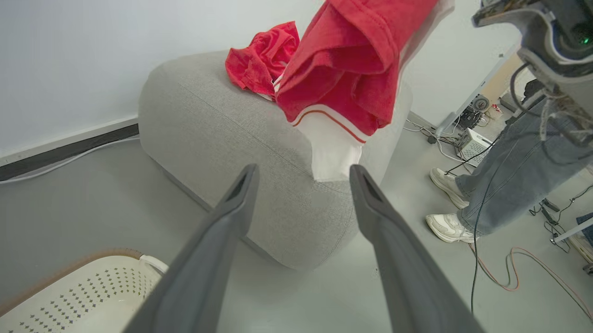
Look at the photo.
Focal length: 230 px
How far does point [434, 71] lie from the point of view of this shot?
It's roughly 142.1 cm from the lens.
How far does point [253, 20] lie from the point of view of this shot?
It's roughly 74.6 cm from the lens.
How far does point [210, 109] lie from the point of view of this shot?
It's roughly 39.3 cm from the lens.
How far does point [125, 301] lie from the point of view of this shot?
It's roughly 38.0 cm from the lens.
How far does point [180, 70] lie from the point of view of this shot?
It's roughly 43.0 cm from the lens.
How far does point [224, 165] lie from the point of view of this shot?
It's roughly 39.5 cm from the lens.
